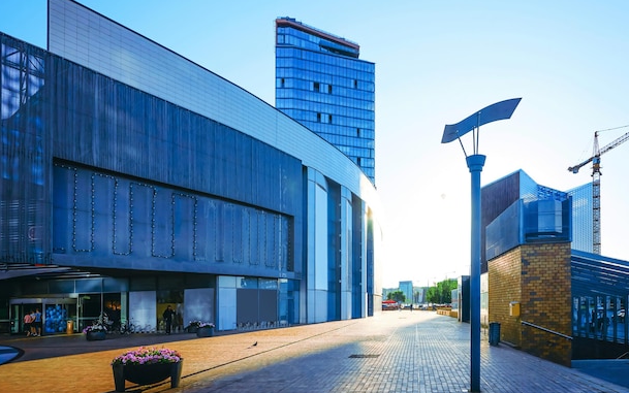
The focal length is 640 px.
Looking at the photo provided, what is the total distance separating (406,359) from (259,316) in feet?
77.5

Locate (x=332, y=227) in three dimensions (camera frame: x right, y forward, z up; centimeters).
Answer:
(159, 5769, -280)

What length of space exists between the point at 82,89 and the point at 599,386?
23.0 m

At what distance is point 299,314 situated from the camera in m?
48.9

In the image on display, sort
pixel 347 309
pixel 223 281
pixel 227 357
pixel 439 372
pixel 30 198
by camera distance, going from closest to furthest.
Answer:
1. pixel 439 372
2. pixel 227 357
3. pixel 30 198
4. pixel 223 281
5. pixel 347 309

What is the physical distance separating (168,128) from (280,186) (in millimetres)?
13294

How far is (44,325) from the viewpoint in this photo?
117ft

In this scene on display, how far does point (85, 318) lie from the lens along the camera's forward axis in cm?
3613

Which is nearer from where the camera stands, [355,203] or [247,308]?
[247,308]

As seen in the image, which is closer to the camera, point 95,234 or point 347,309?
point 95,234

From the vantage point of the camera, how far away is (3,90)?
23775mm

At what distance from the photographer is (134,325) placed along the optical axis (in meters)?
35.7

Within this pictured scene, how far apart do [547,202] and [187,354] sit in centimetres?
1225

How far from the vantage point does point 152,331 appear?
35215 millimetres

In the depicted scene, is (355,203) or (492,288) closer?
(492,288)

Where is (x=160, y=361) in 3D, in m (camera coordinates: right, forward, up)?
(-3.13, 12.99, -3.36)

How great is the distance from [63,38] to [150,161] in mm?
6924

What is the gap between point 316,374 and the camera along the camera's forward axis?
49.4 ft

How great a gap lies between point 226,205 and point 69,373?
74.3 feet

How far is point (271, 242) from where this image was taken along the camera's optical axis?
43604 mm

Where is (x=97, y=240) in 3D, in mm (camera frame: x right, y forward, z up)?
(-9530, 28087, -1952)

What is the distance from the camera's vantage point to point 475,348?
1227 cm

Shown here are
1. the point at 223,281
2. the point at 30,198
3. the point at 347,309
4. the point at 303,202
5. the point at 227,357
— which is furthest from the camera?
the point at 347,309
